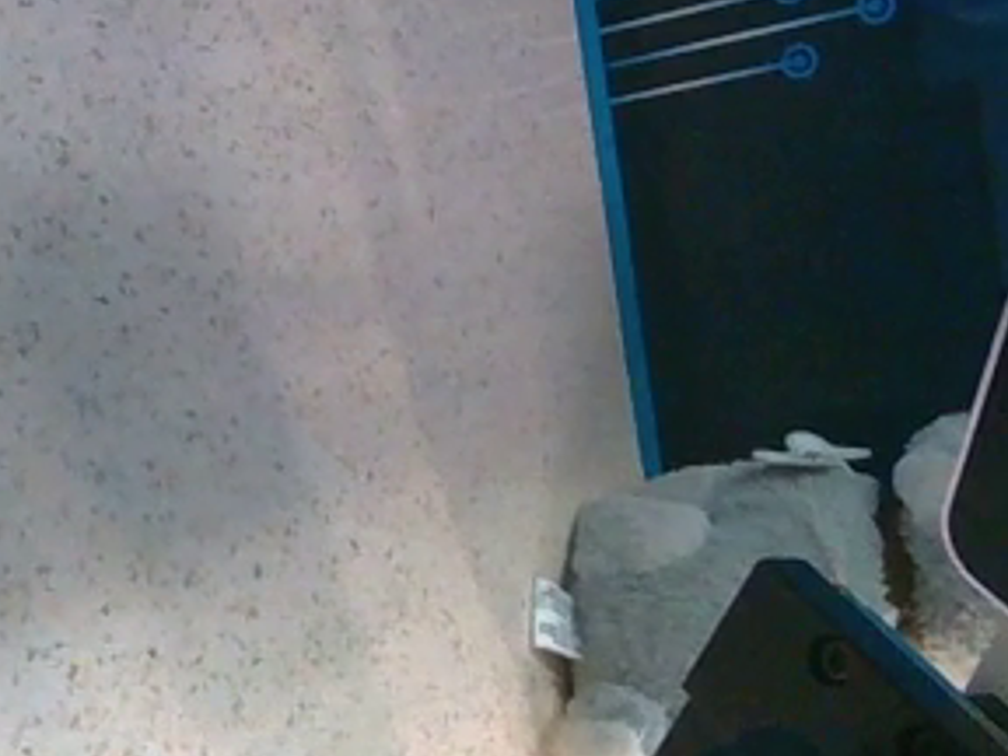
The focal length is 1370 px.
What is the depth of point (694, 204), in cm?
69.1
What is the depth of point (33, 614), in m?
0.261
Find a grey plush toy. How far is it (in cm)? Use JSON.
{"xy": [663, 554], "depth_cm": 51.0}
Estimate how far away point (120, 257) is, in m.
0.300
